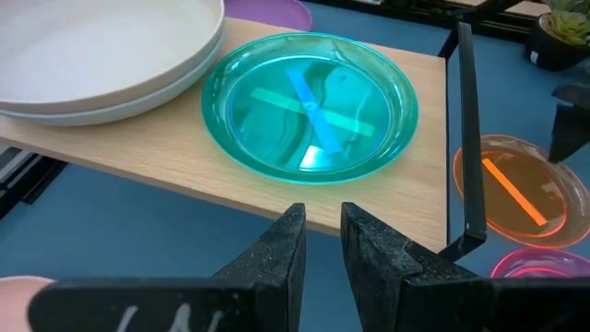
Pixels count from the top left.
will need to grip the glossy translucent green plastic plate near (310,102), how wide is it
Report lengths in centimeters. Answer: The glossy translucent green plastic plate near (310,102): about 15.2 centimeters.
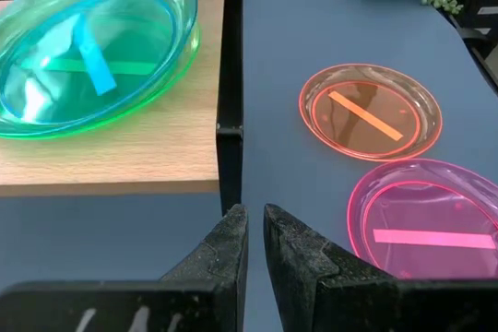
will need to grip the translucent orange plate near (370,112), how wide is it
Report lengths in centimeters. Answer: The translucent orange plate near (370,112): about 15.6 centimeters.
